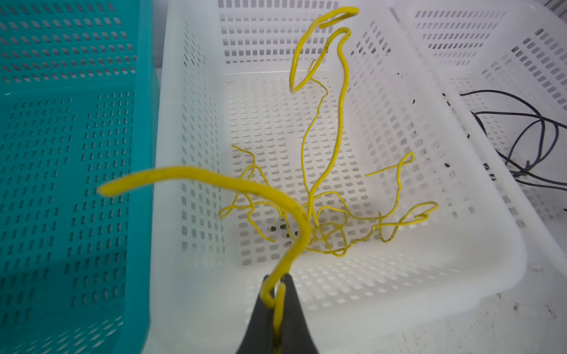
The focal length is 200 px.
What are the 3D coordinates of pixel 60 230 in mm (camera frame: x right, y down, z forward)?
(-233, 56, 213)

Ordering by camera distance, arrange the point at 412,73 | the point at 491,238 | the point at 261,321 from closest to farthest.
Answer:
1. the point at 261,321
2. the point at 491,238
3. the point at 412,73

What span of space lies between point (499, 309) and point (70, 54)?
1.957 ft

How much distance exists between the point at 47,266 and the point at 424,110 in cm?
41.0

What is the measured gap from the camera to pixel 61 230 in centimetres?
21.3

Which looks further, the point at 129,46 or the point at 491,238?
the point at 129,46

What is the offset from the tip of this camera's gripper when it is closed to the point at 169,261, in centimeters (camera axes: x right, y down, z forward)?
(-6.7, 0.0, 3.0)

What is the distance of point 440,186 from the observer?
19.3 cm

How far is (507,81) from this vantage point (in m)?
0.337

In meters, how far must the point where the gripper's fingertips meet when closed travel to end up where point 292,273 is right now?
0.115

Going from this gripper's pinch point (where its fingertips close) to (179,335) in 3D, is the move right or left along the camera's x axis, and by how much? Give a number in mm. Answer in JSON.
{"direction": "left", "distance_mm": 53}

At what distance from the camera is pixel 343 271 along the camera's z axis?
0.185m

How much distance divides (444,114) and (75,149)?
0.417 meters

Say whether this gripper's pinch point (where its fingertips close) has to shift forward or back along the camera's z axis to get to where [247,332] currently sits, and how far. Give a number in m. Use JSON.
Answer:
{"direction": "back", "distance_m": 0.032}

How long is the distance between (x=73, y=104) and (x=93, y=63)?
0.059 metres

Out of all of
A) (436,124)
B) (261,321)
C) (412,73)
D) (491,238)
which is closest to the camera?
(261,321)

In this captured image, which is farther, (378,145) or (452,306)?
(378,145)

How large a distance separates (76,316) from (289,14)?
39.9cm

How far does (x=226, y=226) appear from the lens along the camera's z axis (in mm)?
220

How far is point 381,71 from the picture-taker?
25.3 cm

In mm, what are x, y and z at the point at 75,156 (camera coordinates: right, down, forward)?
(-249, -21, 245)

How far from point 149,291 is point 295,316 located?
3.71 inches

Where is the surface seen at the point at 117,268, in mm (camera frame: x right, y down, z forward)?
(-166, 91, 205)

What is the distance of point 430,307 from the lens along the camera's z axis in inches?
4.99

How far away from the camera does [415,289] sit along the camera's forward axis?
0.437 ft

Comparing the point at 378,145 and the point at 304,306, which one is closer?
the point at 304,306

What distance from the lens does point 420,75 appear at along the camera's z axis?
0.691 ft
